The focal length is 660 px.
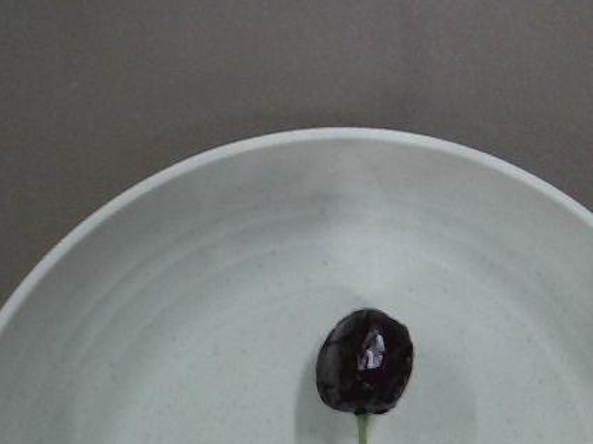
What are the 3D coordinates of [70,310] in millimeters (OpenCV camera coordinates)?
(-56, 22, 164)

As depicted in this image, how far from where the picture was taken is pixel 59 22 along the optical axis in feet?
0.620

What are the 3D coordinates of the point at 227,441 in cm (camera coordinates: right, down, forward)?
(-1.9, 5.9, 17.9)

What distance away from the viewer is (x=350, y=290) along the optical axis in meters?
0.185

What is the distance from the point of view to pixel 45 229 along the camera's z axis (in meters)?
0.184

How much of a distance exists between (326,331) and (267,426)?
0.098 feet

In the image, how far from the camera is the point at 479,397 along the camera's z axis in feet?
0.613

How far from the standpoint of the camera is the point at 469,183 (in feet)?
0.566

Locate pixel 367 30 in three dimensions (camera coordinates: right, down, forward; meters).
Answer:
(0.021, -0.058, 0.199)

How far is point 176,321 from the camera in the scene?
0.583 feet

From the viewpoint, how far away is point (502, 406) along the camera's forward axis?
18.7 centimetres

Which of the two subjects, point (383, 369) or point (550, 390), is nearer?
point (383, 369)

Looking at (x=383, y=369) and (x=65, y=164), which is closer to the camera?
(x=383, y=369)

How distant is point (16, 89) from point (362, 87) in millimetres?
100

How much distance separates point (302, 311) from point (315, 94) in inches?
2.51

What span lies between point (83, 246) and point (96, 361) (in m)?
0.034

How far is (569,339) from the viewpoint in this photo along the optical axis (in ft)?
0.608

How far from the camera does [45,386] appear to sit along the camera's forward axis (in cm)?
16.5

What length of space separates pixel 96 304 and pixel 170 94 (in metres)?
0.064

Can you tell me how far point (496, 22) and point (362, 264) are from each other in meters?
0.087
